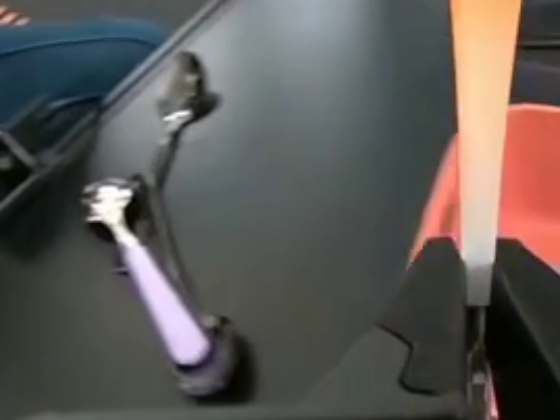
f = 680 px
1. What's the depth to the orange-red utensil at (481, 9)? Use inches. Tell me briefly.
The camera is 3.1 in from the orange-red utensil at (481, 9).
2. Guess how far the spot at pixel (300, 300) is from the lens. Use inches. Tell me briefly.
14.9 in, roughly.
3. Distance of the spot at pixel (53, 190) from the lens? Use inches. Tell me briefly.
Somewhere near 19.3 in.
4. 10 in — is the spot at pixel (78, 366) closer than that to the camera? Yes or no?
No
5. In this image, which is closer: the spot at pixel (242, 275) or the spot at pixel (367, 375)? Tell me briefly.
The spot at pixel (367, 375) is nearer the lens.
